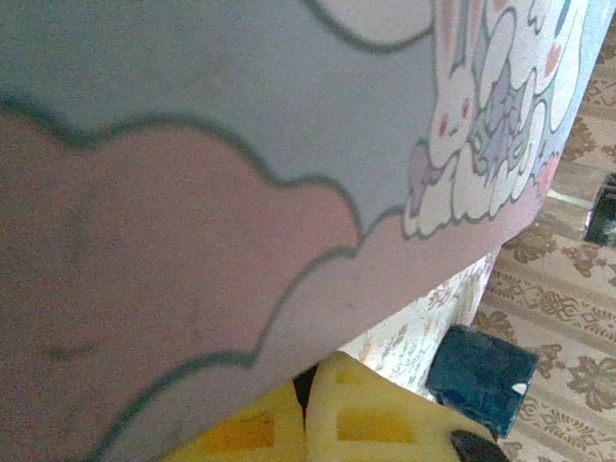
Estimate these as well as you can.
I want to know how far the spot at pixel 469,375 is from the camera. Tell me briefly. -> Approximately 453 mm.
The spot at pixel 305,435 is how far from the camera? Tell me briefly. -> Roughly 67 mm from the viewpoint.
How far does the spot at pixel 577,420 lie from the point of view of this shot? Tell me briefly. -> That's 578 mm.
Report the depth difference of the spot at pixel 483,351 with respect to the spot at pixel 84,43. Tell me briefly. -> The spot at pixel 483,351 is 428 mm farther back.
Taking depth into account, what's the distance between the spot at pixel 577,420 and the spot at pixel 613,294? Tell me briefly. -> Looks like 162 mm.
